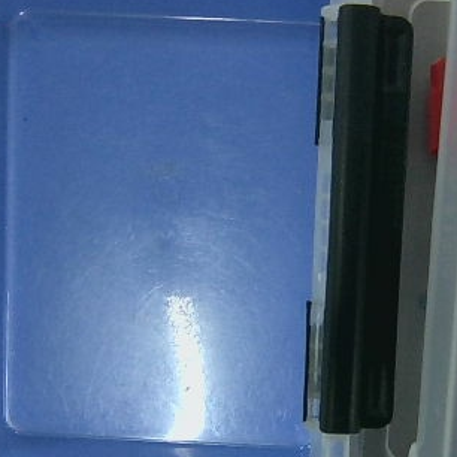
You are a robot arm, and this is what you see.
How wide must the gripper open to fit around the latch near column 360, row 215? Tell me briefly.
That'd be about 32 mm.
Camera-to-latch near column 360, row 215 range? Tell me briefly.
Roughly 289 mm.
wondering how long the latch near column 360, row 215 is
Tell me briefly.
Roughly 177 mm.
